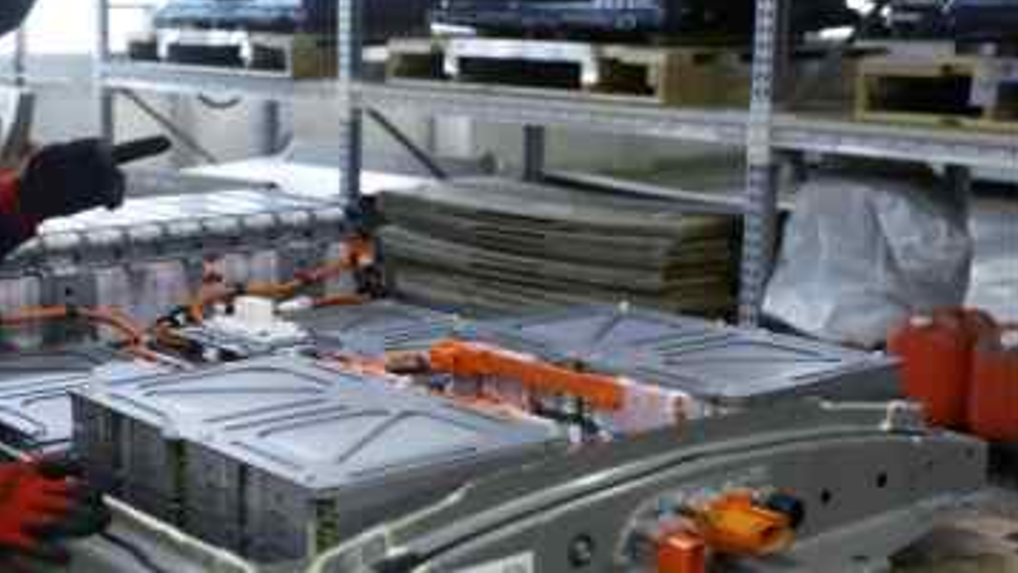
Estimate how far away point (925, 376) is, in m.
4.51
